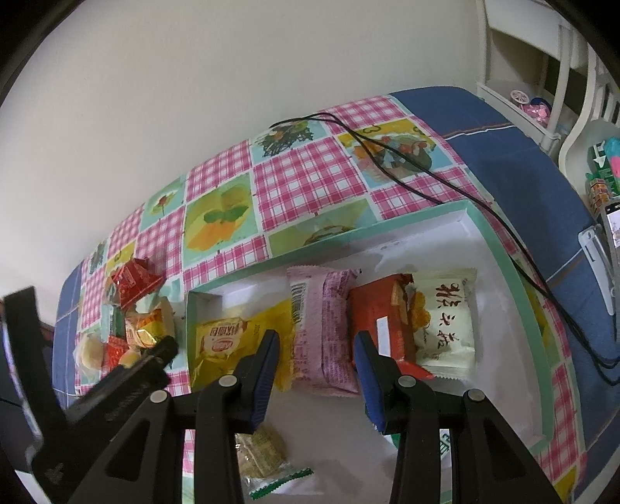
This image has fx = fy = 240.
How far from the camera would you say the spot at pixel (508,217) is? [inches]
approx. 7.4 inches
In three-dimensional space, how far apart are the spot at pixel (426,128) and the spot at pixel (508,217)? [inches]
approx. 6.6 inches
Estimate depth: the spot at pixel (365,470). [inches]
approx. 5.5 inches
